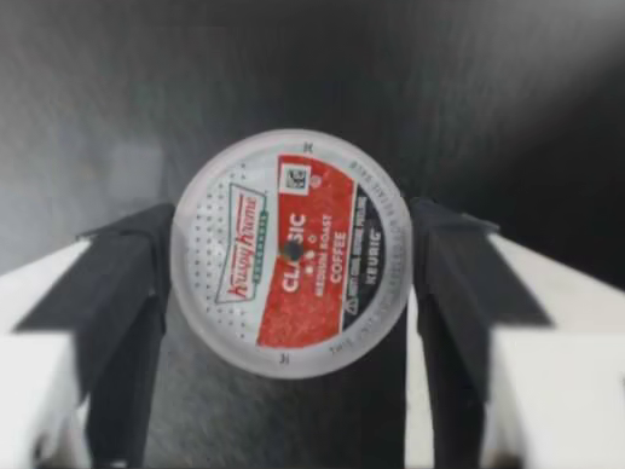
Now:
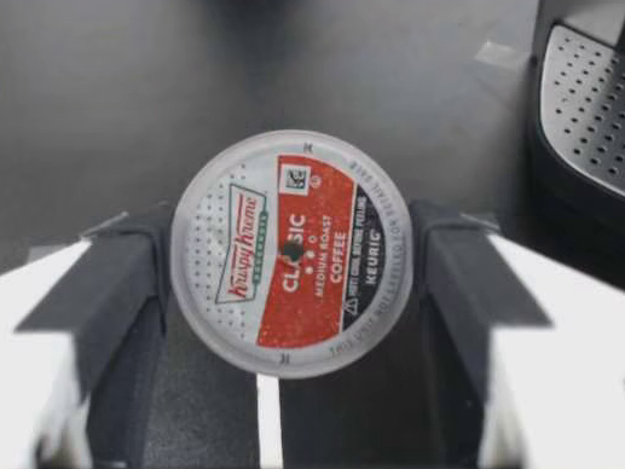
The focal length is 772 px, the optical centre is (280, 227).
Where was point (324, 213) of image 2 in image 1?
moved
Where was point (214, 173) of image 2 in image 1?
moved
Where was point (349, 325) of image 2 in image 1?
moved
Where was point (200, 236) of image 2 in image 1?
moved
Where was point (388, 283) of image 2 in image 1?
moved
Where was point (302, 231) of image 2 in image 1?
moved
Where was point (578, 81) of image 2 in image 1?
out of view
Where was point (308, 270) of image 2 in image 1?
moved
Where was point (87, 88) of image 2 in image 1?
out of view
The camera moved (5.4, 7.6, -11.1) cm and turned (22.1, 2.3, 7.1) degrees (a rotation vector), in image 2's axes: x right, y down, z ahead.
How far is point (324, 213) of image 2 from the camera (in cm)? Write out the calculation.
In image 1: it moved, so can't triangulate
Depth by eye ≈ 11.8 cm
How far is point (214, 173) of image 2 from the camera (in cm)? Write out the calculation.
In image 1: it moved, so can't triangulate
Depth by eye ≈ 11.9 cm
